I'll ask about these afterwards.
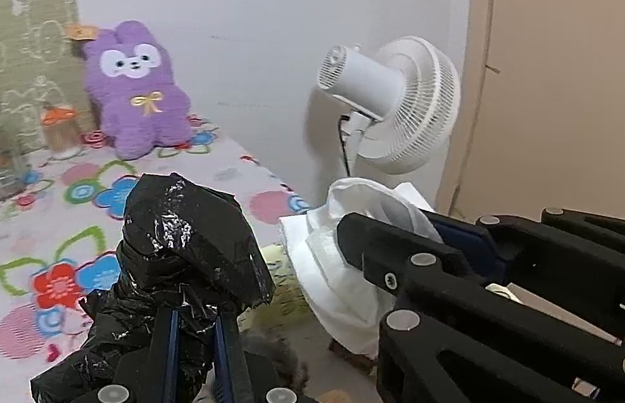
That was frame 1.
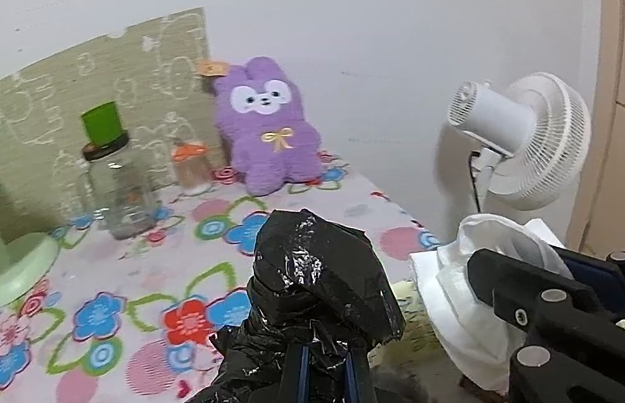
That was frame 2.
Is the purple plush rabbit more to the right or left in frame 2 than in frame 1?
right
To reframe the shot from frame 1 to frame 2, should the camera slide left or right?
left
